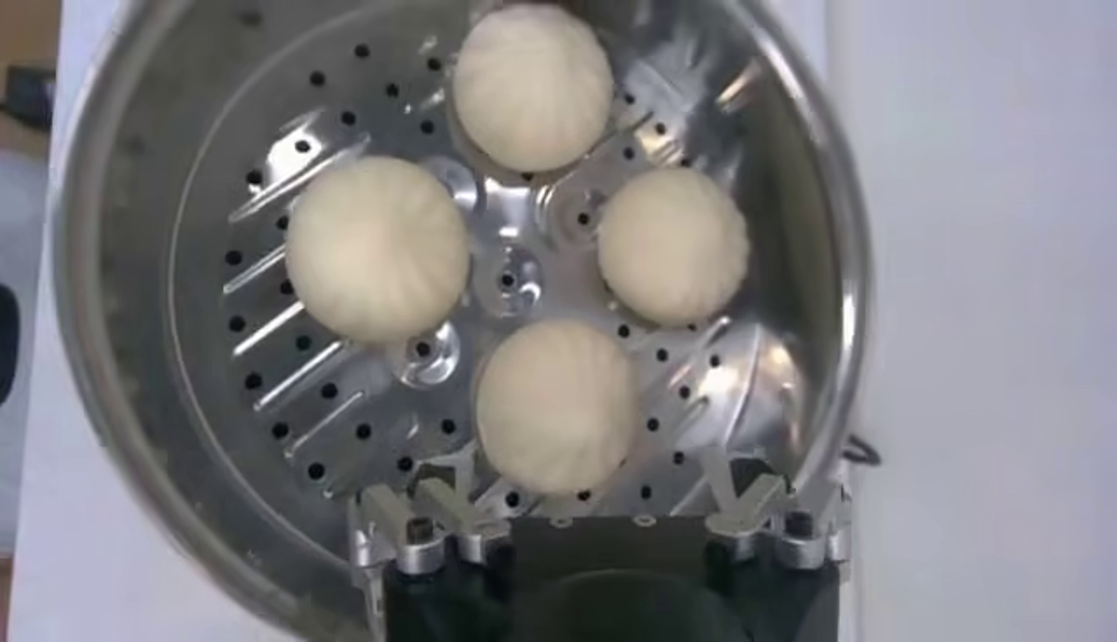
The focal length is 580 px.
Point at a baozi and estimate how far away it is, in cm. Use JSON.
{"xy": [376, 248], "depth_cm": 22.0}
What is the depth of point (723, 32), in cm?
26.3
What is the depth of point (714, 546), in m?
0.153
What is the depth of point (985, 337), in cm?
52.8
